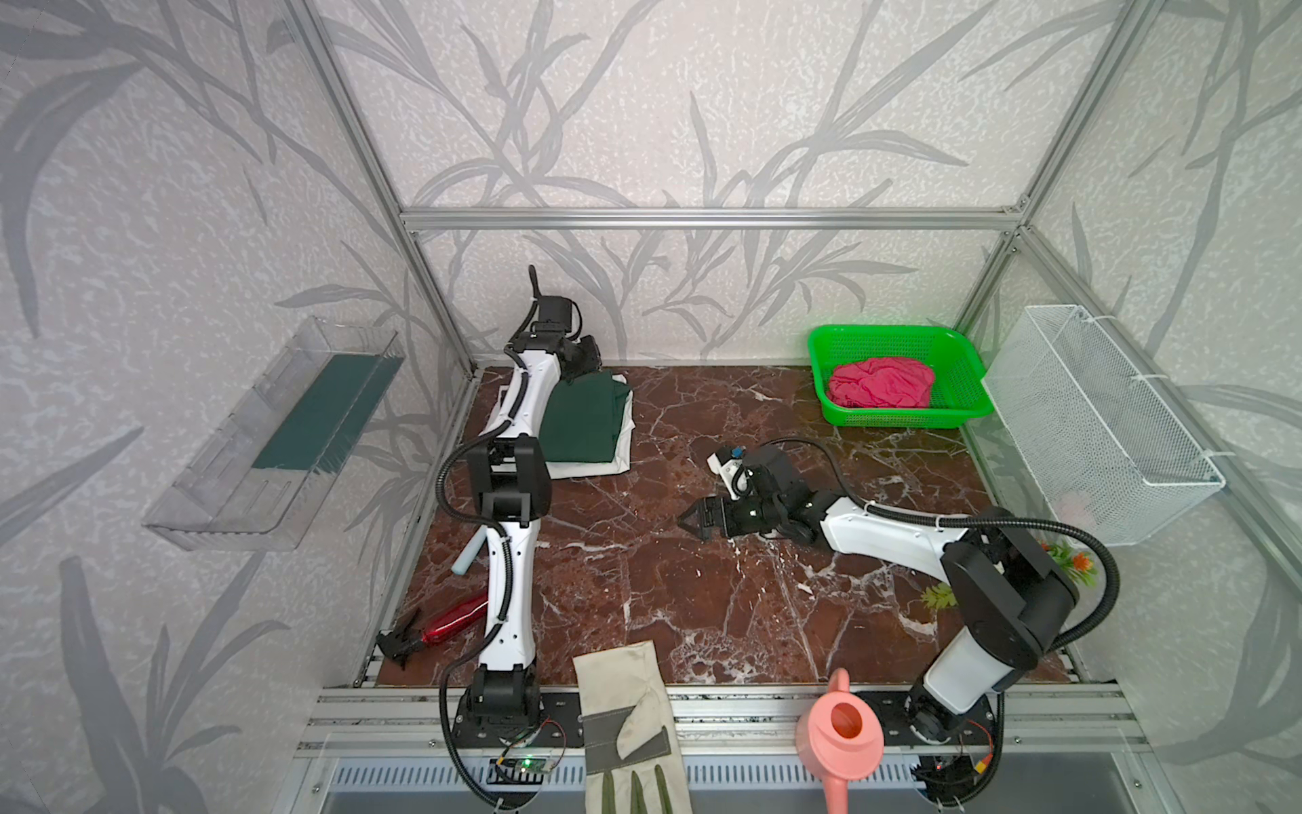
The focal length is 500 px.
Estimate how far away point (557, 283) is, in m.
1.105
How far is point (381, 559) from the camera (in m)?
0.929
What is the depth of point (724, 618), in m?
0.853
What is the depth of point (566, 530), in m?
0.962
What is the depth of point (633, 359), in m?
1.276
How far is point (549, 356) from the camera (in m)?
0.785
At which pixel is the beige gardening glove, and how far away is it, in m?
(622, 692), 0.769 m
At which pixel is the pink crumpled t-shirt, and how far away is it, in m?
(893, 382), 1.131 m
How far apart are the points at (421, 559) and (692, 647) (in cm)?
52.3
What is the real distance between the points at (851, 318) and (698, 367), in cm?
38.7
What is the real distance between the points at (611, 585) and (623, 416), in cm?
36.9
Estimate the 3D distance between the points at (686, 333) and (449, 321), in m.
0.551
